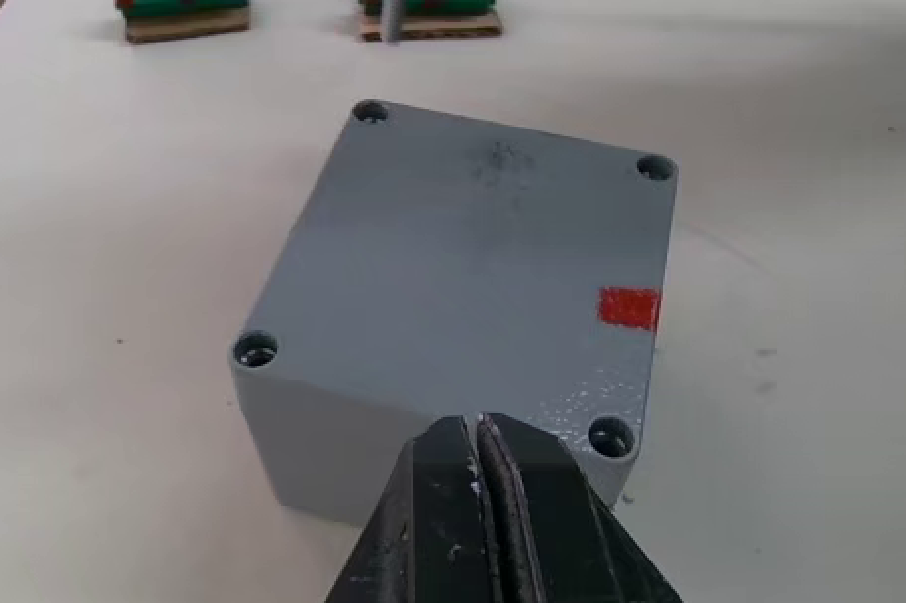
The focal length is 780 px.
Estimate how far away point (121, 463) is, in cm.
18.3
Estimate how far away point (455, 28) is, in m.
0.273
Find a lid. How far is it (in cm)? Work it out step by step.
Location: (477, 261)
Opposite edges: (291, 234), (655, 311)
Apparent size = √((655 − 291)² + (311 − 234)²) = 372 px
True size ≈ 6.9 cm
Depth = focal length × true size ÷ apparent size = 780 × 6.9 ÷ 372 = 14.5 cm
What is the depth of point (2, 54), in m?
0.274
